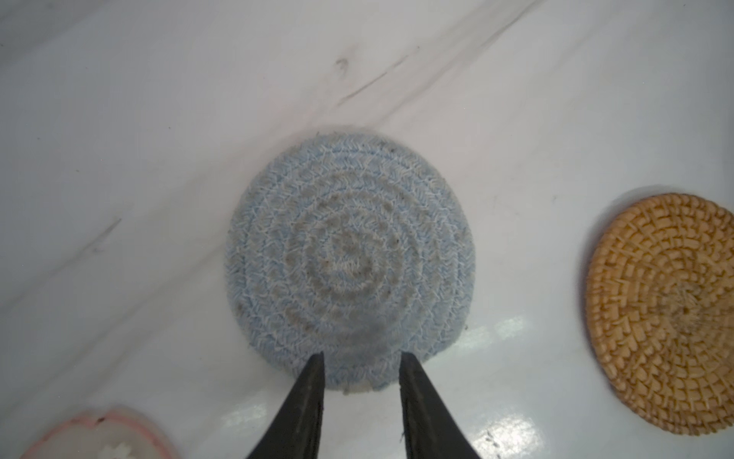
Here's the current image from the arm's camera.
The grey ringed coaster at pixel x=348, y=259 nearer to the lens than the spot at x=610, y=126? Answer yes or no.
Answer:
yes
How far are the spot at x=533, y=101 and the grey ringed coaster at pixel x=348, y=259 from each other (m)? Roughly is fine.
Answer:
0.12 metres
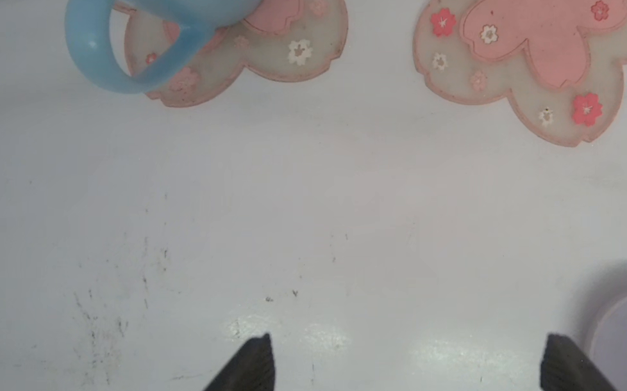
How far are the spot at x=402, y=162 and the spot at x=43, y=267 from each other (m)? Roughly is fine.
Answer:
0.19 metres
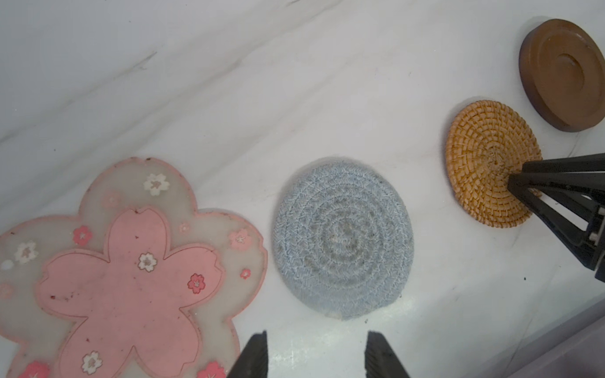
How far are the desk at pixel x=311, y=62 and the spot at x=157, y=291 from each other (m)? Roughly is fine.
Answer:
0.19 metres
